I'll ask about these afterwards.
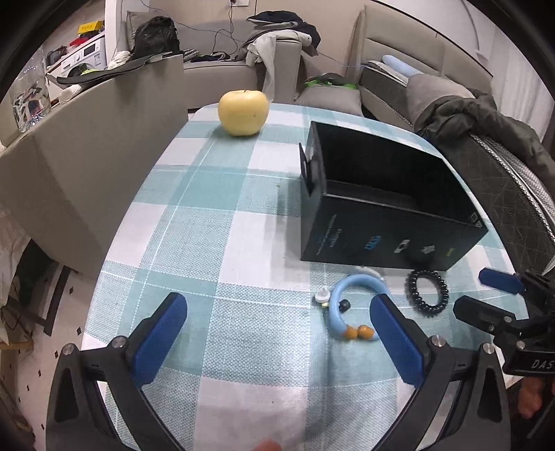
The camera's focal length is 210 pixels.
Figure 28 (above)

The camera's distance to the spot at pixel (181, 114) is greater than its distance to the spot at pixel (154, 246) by 190mm.
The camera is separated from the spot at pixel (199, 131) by 305mm.
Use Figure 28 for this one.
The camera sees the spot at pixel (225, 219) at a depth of 195mm.
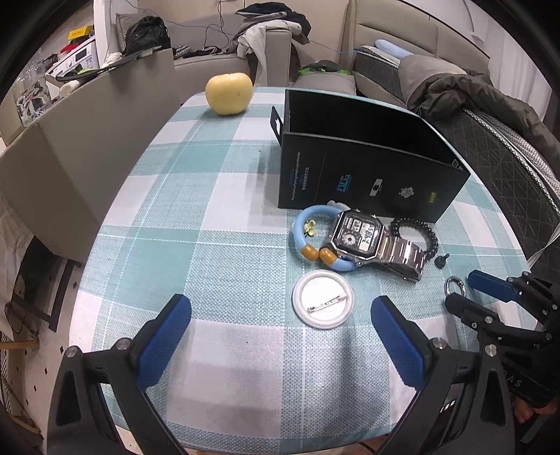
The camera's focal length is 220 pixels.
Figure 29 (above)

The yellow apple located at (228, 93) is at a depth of 256mm.
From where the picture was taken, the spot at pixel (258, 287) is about 144mm away.
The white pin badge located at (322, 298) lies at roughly 139mm from the camera.
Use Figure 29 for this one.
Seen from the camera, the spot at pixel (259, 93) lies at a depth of 379mm.
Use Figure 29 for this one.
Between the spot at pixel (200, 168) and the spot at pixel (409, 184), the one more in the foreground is the spot at pixel (409, 184).
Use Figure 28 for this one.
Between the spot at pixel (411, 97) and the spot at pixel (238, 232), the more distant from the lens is the spot at pixel (411, 97).
